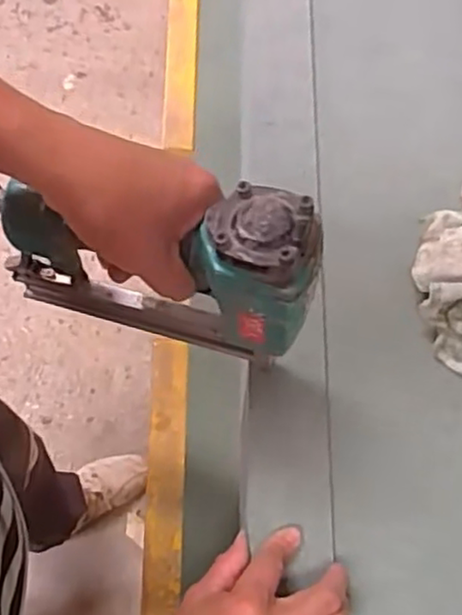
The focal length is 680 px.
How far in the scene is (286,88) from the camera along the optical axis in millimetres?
650

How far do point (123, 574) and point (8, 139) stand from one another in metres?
0.988

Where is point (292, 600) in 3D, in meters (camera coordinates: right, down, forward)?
(0.039, 0.186, 0.412)

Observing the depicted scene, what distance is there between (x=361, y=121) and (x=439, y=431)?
0.302 m

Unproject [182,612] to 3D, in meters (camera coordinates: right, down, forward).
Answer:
(-0.031, 0.196, 0.418)

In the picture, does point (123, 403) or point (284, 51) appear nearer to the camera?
point (284, 51)

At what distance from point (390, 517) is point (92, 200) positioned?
308 millimetres

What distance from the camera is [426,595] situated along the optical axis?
45.9cm

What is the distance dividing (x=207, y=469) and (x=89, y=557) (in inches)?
25.18

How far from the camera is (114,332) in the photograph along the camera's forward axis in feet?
4.486

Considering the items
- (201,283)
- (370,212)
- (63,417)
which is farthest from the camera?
(63,417)

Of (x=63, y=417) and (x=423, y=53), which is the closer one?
(x=423, y=53)

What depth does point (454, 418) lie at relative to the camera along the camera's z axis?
0.527 metres

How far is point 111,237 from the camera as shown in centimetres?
38.4

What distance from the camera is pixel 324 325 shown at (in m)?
0.550

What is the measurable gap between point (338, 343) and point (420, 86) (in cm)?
29.2

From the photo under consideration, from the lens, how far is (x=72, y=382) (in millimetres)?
1324

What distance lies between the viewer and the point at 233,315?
419 mm

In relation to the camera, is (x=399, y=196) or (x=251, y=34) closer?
(x=399, y=196)

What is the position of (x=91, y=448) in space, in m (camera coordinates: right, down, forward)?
(-0.267, 0.272, 1.273)

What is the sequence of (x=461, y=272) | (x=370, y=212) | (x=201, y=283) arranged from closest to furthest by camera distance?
(x=201, y=283) → (x=461, y=272) → (x=370, y=212)

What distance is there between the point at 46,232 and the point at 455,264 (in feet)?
1.026

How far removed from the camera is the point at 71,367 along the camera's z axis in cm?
133.7
